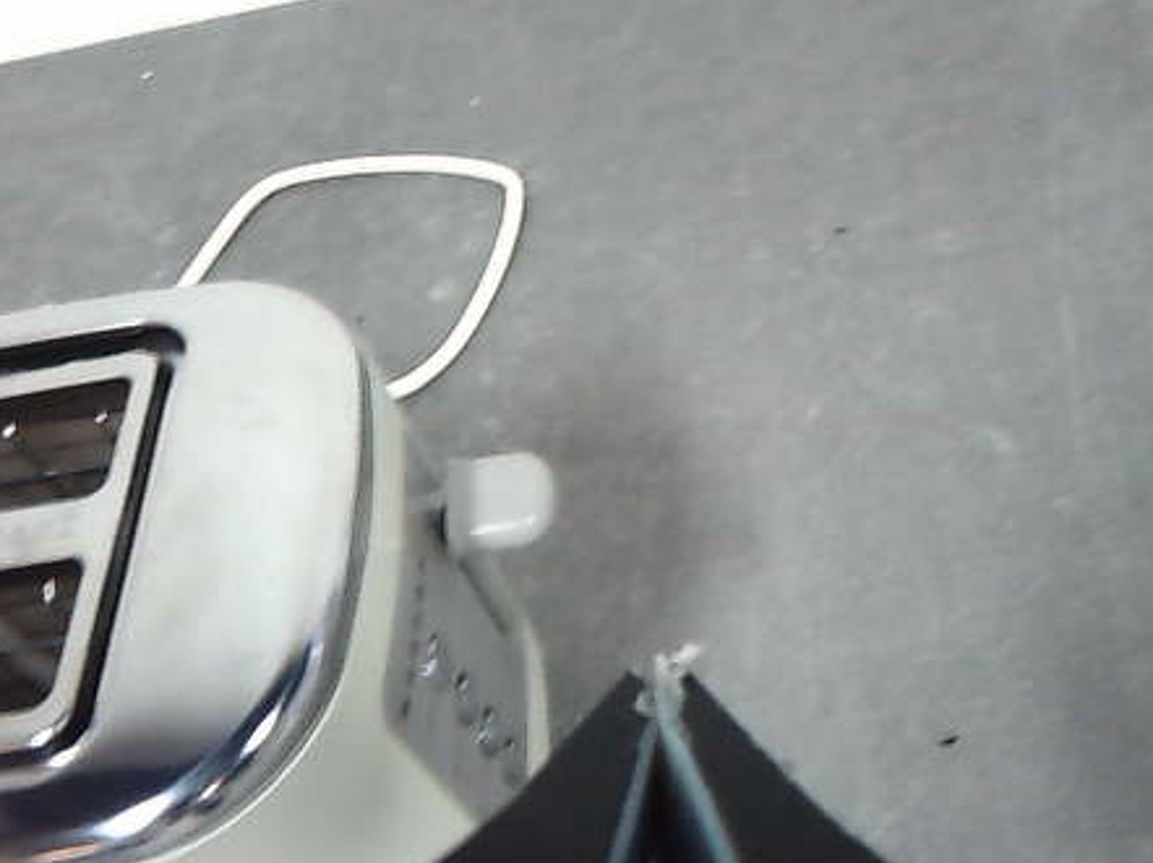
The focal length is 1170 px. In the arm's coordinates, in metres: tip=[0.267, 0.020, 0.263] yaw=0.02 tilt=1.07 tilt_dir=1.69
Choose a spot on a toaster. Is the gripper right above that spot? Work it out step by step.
Toaster: at (87, 554)
Going straight down, the gripper lands: below the picture
Gap right in the picture ≈ -0.140 m
Gap up in the picture ≈ 0.082 m
Picture right, in the arm's axes = (cos(yaw), sin(yaw)) = (cos(0.02), sin(0.02)) = (1.000, 0.020)
Picture up, in the arm's axes = (-sin(yaw), cos(yaw)) = (-0.020, 1.000)
Move = gap right × picture right + gap up × picture up = -0.140 × (1.000, 0.020) + 0.082 × (-0.020, 1.000) = (-0.142, 0.079) m
Goal = tip + move = (0.267, 0.020) + (-0.142, 0.079) = (0.125, 0.099) m
Distance to move = √((-0.142)² + 0.079²) = 0.162 m
Lined up (within 0.02 m)? 0.162 ≥ 0.02, so no
